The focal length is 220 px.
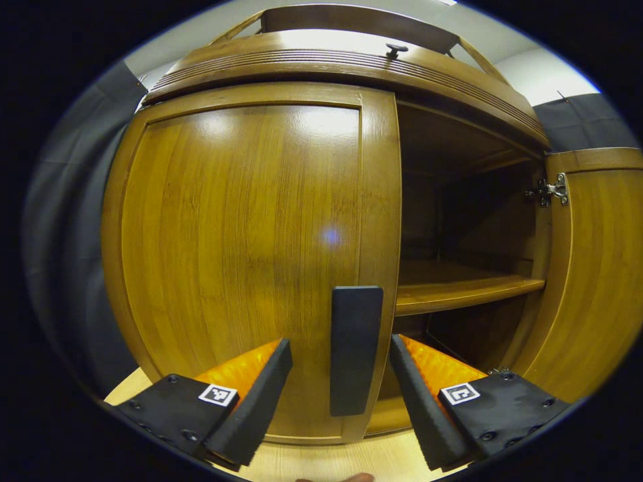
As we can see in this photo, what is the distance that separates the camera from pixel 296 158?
146 millimetres

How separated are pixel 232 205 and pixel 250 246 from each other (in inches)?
1.43

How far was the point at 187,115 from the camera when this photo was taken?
0.132 metres

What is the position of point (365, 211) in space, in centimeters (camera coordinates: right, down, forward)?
(3.2, -2.4, 15.2)

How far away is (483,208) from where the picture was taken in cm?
34.0

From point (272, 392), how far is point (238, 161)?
0.174 m

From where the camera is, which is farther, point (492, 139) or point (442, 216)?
point (442, 216)

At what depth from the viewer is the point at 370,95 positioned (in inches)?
5.66

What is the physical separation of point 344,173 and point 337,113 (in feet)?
0.200

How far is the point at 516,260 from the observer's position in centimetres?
24.8

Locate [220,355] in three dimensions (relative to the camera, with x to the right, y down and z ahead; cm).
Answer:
(-9.1, 11.2, 14.6)

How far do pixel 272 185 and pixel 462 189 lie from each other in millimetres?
455

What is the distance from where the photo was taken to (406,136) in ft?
0.817

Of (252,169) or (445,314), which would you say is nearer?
(252,169)

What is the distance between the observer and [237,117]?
0.453ft

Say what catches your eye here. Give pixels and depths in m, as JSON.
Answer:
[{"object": "shoe cabinet", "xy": [246, 221], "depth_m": 0.145}]

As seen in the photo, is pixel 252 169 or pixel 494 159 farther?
pixel 494 159

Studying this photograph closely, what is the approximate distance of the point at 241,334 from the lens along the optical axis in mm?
147
